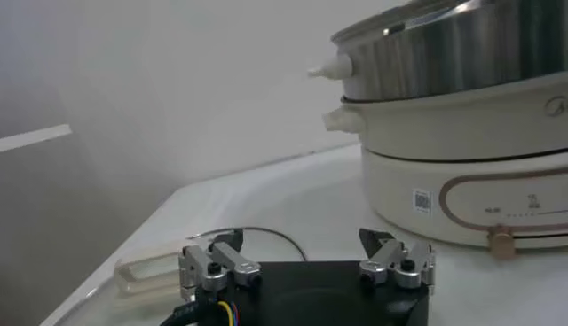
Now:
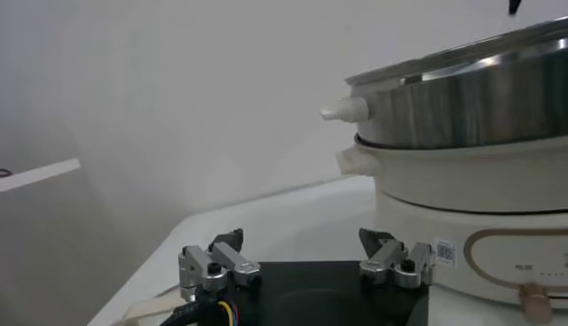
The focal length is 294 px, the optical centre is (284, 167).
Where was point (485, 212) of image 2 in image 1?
[461, 159]
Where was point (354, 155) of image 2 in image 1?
[340, 114]
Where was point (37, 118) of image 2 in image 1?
[22, 85]
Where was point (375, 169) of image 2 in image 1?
[359, 126]
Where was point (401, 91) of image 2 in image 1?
[384, 42]
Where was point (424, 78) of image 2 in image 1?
[407, 26]
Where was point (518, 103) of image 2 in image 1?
[494, 47]
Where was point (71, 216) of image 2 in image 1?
[62, 186]
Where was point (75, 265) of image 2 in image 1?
[68, 235]
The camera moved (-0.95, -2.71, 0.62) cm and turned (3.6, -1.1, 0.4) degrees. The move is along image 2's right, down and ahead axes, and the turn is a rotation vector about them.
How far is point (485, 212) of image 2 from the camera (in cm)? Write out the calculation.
In image 1: (461, 159)
Lens distortion: small
With the camera's turn undone = (461, 159) rotated by (-3.6, 1.1, -0.4) degrees = (469, 176)
Shift in y = 176 - 212 = -36 px
Pixels from centre = 176 - 167 = 9 px
Depth = (focal length * move down - pixels from centre * move ahead) / shift = (294 * (-2.71) - 9 * 0.62) / (-36) = (-796.74 - 5.58) / (-36) = -802.32 / (-36) = 22.3 cm
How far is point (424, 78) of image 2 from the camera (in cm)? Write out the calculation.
In image 1: (407, 26)
Lens distortion: small
With the camera's turn undone = (407, 26) rotated by (-3.6, 1.1, -0.4) degrees = (409, 46)
Shift in y = 46 - 78 = -32 px
Pixels from centre = 46 - 167 = -121 px
Depth = (focal length * move down - pixels from centre * move ahead) / shift = (294 * (-2.71) - (-121) * 0.62) / (-32) = (-796.74 - (-75.02)) / (-32) = -721.72 / (-32) = 22.6 cm
